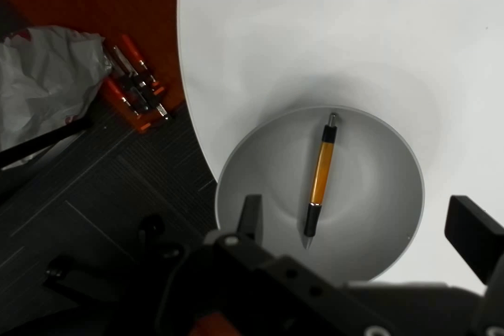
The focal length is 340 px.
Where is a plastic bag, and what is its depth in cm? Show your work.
Location: (48, 84)
Endpoints: (25, 37), (56, 128)
Apparent span = √((56 - 25)² + (128 - 37)²) = 96 px
Real span ≈ 22.2 cm
Depth = focal length · real span / apparent span = 340 · 22.2 / 96 = 78.6 cm
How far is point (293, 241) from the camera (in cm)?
33.4
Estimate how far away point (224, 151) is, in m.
0.322
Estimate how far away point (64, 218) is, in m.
1.118
